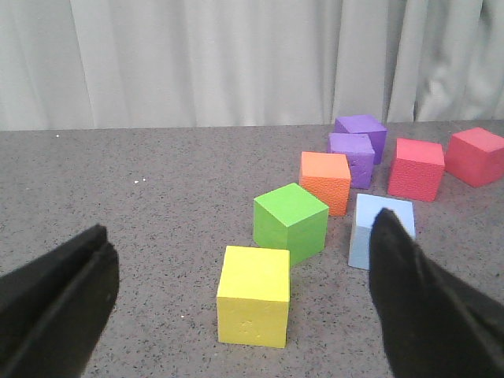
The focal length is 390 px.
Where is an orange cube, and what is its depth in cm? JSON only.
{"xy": [324, 172], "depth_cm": 48.4}
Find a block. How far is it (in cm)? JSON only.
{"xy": [254, 289], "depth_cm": 32.4}
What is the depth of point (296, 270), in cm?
42.6
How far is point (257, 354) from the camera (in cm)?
34.1
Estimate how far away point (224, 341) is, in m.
0.349
